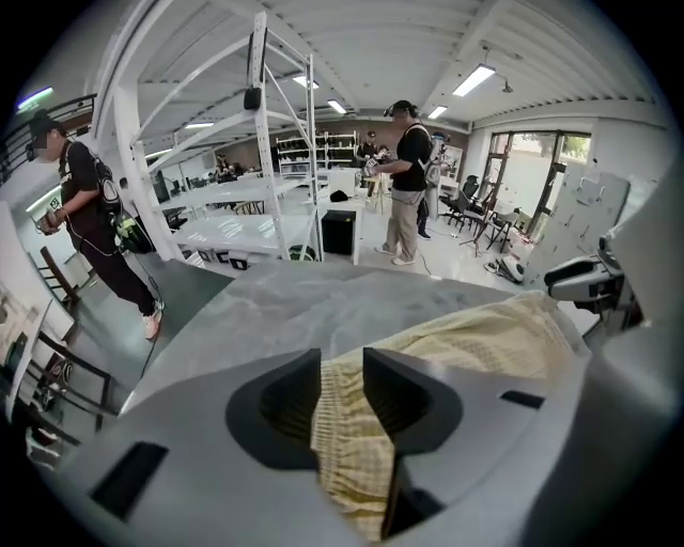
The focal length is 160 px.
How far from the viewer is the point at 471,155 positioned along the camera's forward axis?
11.890 feet

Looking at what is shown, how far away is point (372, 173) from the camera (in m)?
1.346

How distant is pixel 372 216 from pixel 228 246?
2.732 meters

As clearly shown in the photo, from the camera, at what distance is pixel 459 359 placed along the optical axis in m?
0.137

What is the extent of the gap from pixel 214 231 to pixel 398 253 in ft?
7.059

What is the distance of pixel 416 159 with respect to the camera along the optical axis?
1095 millimetres

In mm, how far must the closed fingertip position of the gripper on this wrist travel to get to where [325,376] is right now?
52

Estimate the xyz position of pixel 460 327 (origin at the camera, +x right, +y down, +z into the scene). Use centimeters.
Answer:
(13.6, 6.4, 15.8)

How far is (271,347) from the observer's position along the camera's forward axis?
151mm

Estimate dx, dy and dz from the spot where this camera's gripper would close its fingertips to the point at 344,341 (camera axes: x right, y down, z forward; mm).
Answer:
(-6, 19, 50)

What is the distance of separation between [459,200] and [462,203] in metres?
0.157

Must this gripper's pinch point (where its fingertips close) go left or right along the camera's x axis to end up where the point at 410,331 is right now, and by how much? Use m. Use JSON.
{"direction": "right", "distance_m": 0.067}

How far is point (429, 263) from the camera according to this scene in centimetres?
199.2

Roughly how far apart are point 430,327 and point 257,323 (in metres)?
0.200

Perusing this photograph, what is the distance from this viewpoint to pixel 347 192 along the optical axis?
151.1cm

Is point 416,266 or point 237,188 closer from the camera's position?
point 237,188

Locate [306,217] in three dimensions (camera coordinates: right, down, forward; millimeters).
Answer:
(-327, -492, 1376)

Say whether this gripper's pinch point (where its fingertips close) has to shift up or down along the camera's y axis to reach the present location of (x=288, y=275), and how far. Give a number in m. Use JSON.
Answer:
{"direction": "up", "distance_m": 0.049}

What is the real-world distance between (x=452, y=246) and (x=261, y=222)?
9.070 feet

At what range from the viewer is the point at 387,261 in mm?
1975

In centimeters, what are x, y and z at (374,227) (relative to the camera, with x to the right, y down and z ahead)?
(56.2, -80.7, 276.7)

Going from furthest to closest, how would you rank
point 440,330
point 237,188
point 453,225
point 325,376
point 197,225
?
point 453,225
point 197,225
point 237,188
point 440,330
point 325,376

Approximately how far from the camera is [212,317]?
0.562ft

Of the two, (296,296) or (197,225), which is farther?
(197,225)

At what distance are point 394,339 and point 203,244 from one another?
5.623 feet

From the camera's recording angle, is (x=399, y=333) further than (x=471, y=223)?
No

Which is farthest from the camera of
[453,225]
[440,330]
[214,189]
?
[453,225]
